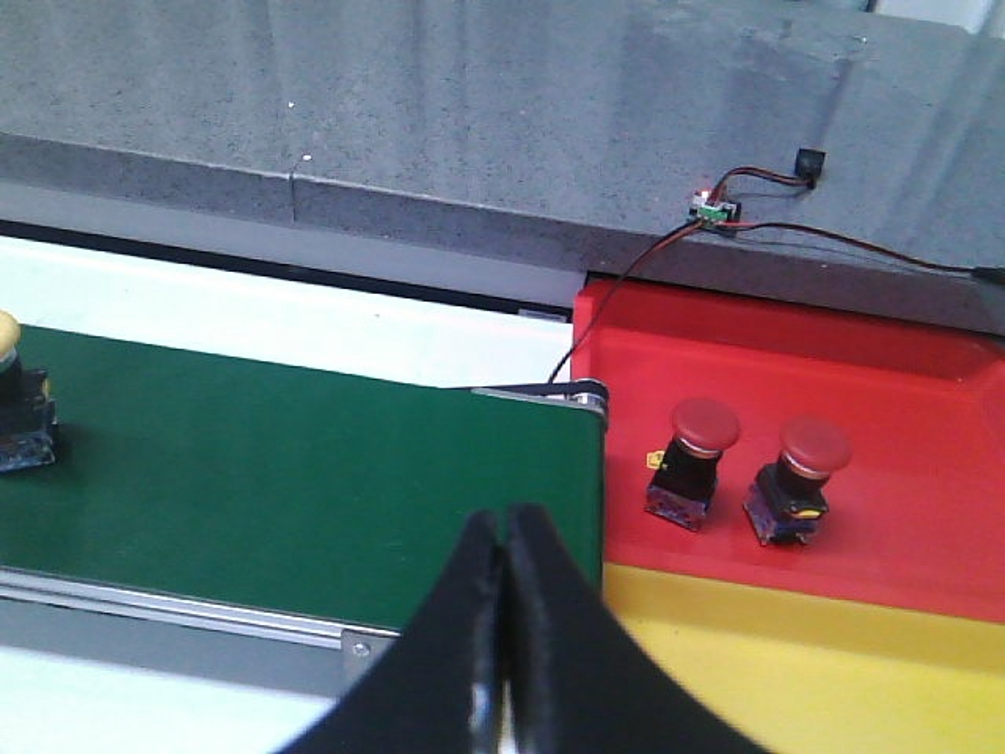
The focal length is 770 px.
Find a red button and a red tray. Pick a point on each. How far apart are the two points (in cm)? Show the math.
Red button: at (707, 424), depth ≈ 42.5 cm
Red tray: at (913, 533), depth ≈ 47.9 cm
Gap in the image plane ≈ 15.7 cm
Depth gap = 47.9 - 42.5 = 5.4 cm
Straight-line distance = √(gap in the image plane² + depth gap²) = √(15.7² + 5.4²) = 16.6 cm
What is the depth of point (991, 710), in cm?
39.5
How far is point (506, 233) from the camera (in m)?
0.552
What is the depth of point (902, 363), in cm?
58.7
